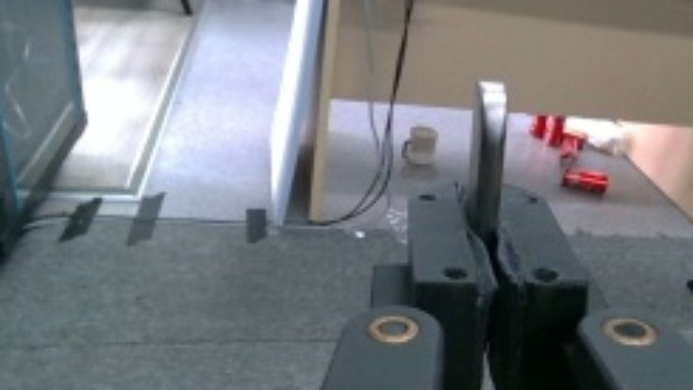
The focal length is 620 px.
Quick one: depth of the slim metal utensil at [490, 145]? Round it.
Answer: Approx. 9 centimetres.
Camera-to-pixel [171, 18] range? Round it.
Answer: Approx. 281 centimetres.
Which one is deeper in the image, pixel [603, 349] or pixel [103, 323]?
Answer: Pixel [103, 323].
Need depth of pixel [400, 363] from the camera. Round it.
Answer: Approx. 7 centimetres.
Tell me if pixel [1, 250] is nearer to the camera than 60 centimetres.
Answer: No.
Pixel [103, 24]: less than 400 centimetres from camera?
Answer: Yes.
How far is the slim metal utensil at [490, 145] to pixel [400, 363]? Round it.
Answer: Approx. 4 centimetres.
